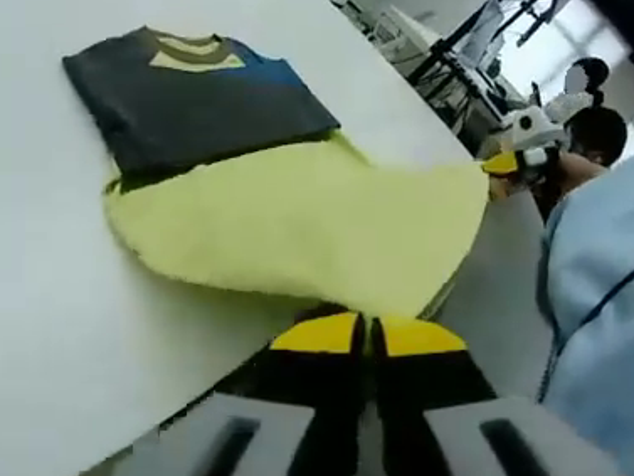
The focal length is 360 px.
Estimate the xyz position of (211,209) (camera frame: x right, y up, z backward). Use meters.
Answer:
(-0.087, 0.021, -0.281)

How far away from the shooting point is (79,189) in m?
0.220

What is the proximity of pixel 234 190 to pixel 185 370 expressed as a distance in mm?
159

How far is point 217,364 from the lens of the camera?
22.8cm

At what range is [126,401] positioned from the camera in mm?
175

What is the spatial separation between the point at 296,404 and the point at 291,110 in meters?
0.403

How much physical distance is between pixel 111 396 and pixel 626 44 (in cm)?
557.5

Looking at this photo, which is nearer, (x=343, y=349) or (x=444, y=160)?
(x=343, y=349)

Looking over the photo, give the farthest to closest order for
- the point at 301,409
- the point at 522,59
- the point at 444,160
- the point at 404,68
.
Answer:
the point at 522,59 → the point at 404,68 → the point at 444,160 → the point at 301,409

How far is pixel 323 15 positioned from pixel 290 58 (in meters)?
0.386

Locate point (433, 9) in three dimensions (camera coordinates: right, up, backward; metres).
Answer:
(1.539, 3.078, -3.906)

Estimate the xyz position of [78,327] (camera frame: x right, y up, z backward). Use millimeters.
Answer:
(-147, -62, -178)

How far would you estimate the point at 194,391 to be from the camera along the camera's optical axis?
0.206 meters

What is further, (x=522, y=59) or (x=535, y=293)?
(x=522, y=59)

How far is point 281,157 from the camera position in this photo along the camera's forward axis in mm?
370

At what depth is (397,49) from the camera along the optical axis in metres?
2.371

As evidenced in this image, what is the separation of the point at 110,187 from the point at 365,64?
691mm

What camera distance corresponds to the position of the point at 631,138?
3.278 meters

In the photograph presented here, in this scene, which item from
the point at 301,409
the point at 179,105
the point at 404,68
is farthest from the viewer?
the point at 404,68

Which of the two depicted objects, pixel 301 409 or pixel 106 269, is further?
pixel 106 269

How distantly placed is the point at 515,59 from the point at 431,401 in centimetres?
491.6

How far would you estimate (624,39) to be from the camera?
2.804 meters

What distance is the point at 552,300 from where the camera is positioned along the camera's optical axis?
0.712ft
